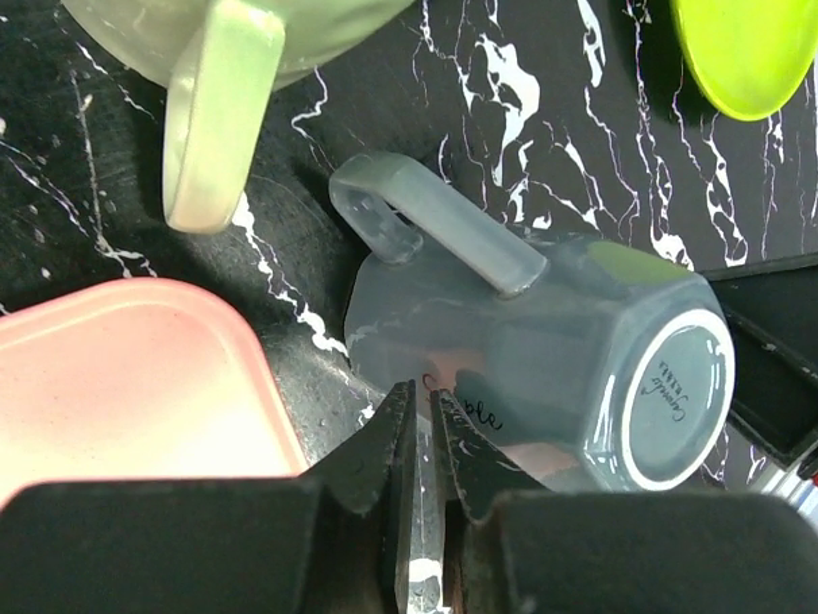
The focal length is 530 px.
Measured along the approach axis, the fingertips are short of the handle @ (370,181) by 0.051 metres.
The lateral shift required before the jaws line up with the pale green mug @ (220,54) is 0.038 metres left.
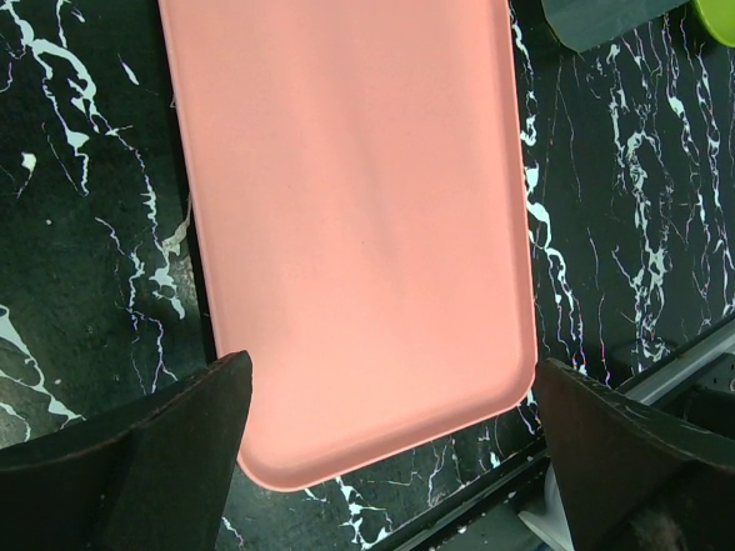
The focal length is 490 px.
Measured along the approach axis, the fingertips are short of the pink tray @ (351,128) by 0.179 metres.
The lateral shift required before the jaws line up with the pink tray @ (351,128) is 0.028 metres left.
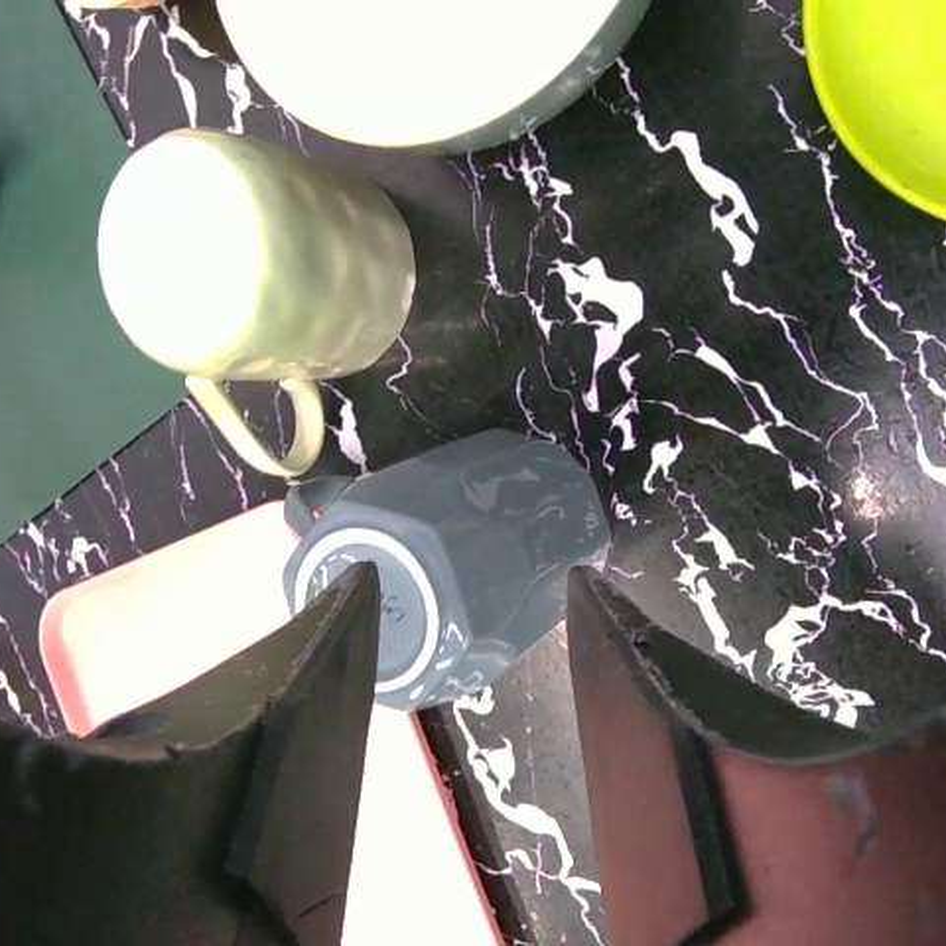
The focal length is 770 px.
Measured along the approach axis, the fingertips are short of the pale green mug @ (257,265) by 0.126 metres.
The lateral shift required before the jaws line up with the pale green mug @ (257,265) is 0.068 metres left.
